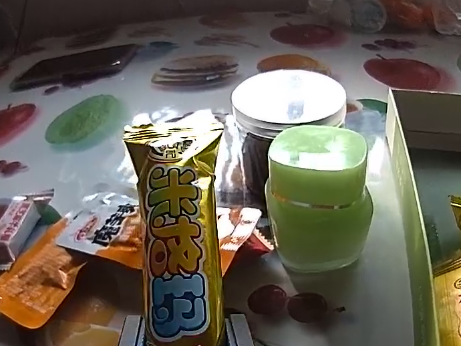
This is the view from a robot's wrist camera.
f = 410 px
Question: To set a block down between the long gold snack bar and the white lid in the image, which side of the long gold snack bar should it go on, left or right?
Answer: right

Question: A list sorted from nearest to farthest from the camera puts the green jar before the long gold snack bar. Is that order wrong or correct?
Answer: wrong

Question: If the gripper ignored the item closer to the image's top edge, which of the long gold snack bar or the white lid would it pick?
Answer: the long gold snack bar

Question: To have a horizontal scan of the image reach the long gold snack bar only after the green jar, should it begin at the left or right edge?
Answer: right

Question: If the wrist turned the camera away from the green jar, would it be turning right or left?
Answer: left

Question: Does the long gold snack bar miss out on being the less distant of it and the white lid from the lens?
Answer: no

